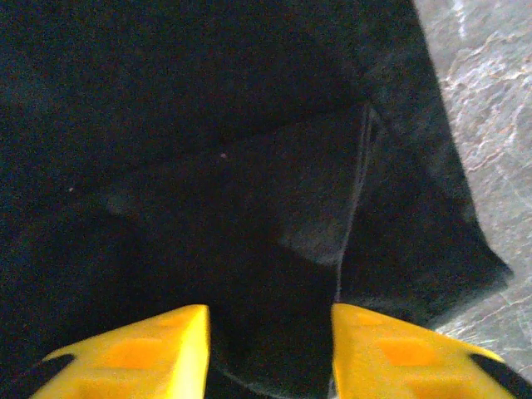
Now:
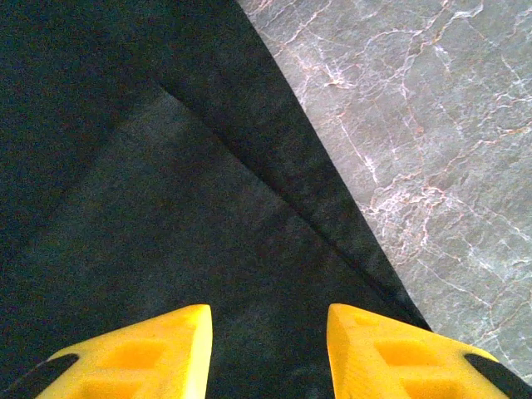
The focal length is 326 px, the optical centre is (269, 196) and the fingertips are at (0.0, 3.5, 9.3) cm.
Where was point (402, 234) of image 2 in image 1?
[482, 127]
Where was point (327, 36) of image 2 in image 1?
out of view
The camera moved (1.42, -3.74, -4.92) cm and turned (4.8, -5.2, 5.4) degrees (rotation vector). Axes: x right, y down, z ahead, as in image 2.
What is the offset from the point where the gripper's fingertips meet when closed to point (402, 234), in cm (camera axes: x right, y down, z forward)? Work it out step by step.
In image 1: (482, 127)
Lens distortion: small
With the camera's turn undone = (482, 127) rotated by (-4.8, 5.2, -5.4) degrees = (516, 130)
Disparity in x = 516 - 402 = 114 px
Pixels from centre = 516 - 269 = 247 px
Depth = (focal length * move right - pixels from centre * move ahead) / disparity = (326 * 1.42 - 247 * (-4.92)) / 114 = (462.92 - (-1215.24)) / 114 = 1678.16 / 114 = 14.7 cm
Right of the camera = (x - centre x) * depth / focal length = (402 - 269) * 14.7 / 326 = 6.0 cm
Down from the camera = (y - centre y) * depth / focal length = (234 - 196) * 14.7 / 326 = 1.7 cm
From the fingertips = (right, down, depth) - fingertips = (6.0, 1.7, 14.7) - (0.0, 3.5, 9.3) = (6.0, -1.8, 5.4) cm
Between the fingers? no
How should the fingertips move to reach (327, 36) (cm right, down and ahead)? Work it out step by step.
In image 1: out of view, so can't triangulate
Depth by eye: about 13.4 cm
Right of the camera = (x - centre x) * depth / focal length = (327 - 269) * 13.4 / 326 = 2.4 cm
Down from the camera = (y - centre y) * depth / focal length = (36 - 196) * 13.4 / 326 = -6.6 cm
From the fingertips = (right, down, depth) - fingertips = (2.4, -6.6, 13.4) - (0.0, 3.5, 9.3) = (2.4, -10.1, 4.1) cm
Between the fingers? no
